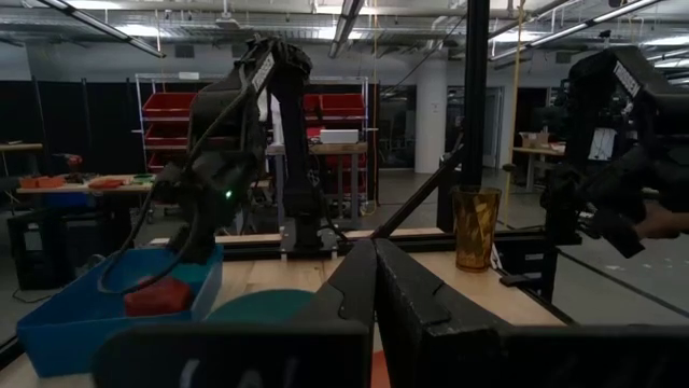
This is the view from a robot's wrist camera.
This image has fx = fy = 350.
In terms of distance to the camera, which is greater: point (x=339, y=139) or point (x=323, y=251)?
point (x=339, y=139)

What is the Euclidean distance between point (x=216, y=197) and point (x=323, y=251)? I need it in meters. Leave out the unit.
0.40

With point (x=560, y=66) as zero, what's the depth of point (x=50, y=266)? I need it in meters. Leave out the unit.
-2.17

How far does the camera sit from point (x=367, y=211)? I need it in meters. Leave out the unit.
3.71

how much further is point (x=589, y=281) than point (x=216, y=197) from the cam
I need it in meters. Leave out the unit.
2.15

